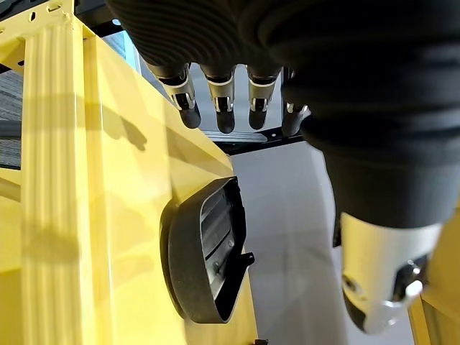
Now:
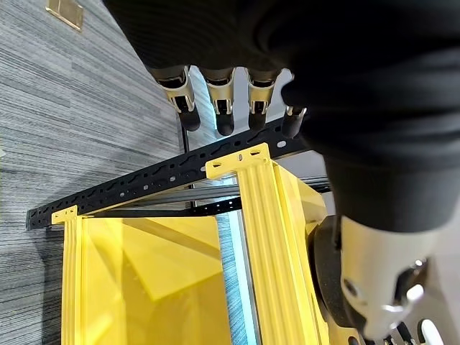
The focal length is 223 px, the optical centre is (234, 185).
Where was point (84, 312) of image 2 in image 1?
out of view
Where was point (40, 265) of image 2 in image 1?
out of view
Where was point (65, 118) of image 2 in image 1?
out of view
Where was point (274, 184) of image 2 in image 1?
[73, 53]
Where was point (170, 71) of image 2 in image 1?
on the gripper
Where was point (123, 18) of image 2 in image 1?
on the gripper
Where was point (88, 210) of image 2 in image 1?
out of view
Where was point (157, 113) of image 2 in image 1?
hidden
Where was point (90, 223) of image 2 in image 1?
out of view
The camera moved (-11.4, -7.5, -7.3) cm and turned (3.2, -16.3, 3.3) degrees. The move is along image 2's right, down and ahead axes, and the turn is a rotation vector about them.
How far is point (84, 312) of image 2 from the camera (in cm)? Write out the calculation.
Match in image 1: out of view, so can't triangulate
Estimated depth ≈ 39.3 cm
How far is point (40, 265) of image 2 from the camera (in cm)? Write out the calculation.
Match in image 1: out of view, so can't triangulate
Estimated depth ≈ 51.9 cm
